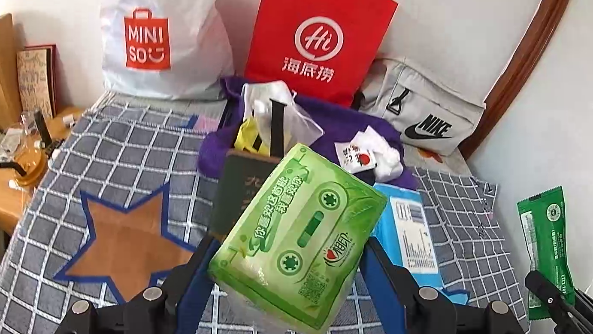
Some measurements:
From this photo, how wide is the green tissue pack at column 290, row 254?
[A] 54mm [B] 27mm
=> A
